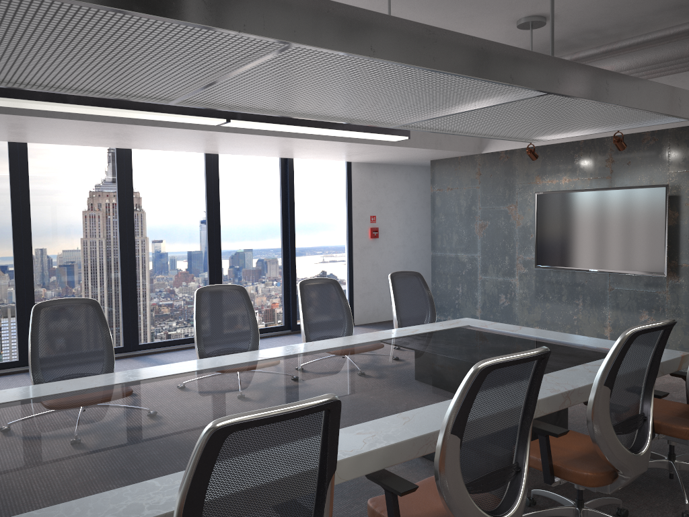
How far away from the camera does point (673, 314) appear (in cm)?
628

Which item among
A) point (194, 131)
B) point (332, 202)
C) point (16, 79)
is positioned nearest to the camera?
point (16, 79)

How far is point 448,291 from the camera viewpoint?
350 inches

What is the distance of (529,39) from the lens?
5756mm

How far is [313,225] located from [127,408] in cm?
623

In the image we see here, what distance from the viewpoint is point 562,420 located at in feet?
13.4

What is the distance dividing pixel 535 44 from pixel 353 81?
12.2 ft

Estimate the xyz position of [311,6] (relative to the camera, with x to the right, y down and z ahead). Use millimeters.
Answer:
(-128, -969, 2295)

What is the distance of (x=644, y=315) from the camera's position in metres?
6.52

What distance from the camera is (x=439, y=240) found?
8993 millimetres

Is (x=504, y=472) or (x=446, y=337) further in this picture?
(x=446, y=337)

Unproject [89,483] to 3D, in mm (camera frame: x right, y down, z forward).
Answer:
(-863, 760, 2022)

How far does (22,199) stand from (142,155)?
4.81 ft

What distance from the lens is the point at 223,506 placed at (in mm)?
1596

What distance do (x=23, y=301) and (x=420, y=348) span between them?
491 centimetres

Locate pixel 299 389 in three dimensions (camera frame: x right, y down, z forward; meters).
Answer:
(-0.23, 0.68, 3.12)

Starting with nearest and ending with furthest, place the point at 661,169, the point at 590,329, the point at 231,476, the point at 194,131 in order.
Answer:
the point at 231,476 → the point at 194,131 → the point at 661,169 → the point at 590,329

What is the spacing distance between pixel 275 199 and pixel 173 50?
621 centimetres

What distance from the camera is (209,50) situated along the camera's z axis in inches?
94.4

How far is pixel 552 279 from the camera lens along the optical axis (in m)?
7.44

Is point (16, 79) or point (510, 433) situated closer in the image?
point (510, 433)

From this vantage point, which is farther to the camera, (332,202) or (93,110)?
(332,202)

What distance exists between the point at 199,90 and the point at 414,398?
6.16 ft
